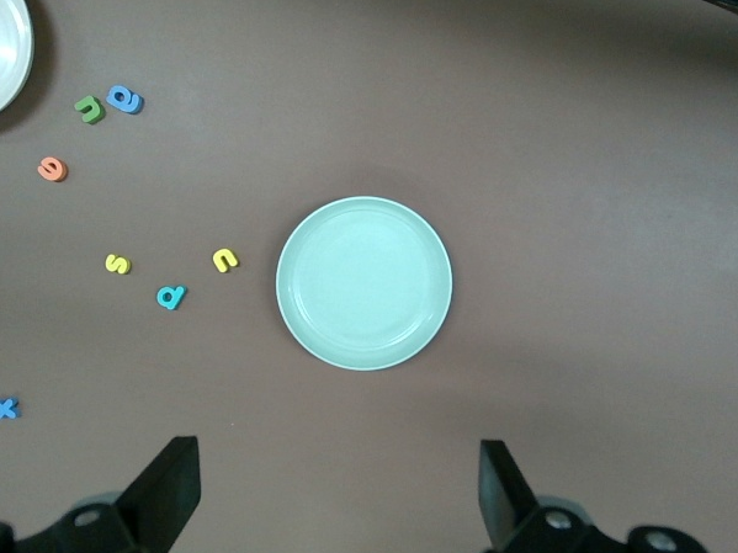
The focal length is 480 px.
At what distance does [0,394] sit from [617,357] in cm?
75.6

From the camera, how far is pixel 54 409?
0.585m

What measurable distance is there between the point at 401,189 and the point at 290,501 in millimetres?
413

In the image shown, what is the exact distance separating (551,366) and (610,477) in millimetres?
169

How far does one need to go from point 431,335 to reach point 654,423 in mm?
310

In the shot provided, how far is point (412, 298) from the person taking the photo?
562mm

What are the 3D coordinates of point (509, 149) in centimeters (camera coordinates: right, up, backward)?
(16.2, 14.6, -54.5)

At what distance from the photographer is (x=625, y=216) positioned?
1.823 ft

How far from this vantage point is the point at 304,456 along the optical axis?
59.3 cm

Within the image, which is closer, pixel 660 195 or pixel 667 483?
pixel 660 195

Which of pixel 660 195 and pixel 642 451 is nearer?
pixel 660 195

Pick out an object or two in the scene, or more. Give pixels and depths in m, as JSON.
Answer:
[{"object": "empty green plate", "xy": [362, 282], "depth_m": 0.560}]

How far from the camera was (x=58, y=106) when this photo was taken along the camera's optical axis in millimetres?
537

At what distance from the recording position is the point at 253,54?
53.0 cm

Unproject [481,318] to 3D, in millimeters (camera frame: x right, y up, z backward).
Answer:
(135, -50, -571)

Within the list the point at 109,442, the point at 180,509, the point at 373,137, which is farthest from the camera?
the point at 109,442

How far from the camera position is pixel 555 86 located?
1.759ft

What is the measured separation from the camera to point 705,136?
1.784ft
